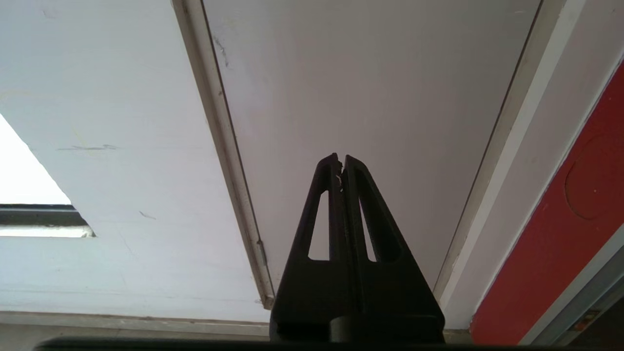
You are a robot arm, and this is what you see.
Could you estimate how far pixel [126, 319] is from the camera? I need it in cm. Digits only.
113.8
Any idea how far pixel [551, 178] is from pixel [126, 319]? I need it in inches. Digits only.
52.9
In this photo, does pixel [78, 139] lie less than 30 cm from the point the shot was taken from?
No
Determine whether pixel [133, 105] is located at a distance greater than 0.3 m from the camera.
Yes
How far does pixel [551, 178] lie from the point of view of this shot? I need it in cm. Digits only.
61.3
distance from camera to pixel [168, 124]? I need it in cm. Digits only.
60.1
